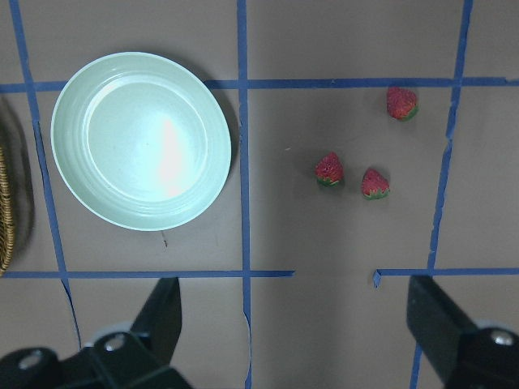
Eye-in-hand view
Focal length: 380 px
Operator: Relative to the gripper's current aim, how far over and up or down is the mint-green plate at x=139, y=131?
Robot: 16.1 cm left and 5.1 cm up.
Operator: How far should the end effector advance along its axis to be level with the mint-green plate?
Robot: 28.4 cm.
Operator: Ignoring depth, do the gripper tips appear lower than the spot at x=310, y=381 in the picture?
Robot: No.
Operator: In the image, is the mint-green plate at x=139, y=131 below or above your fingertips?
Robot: Above.
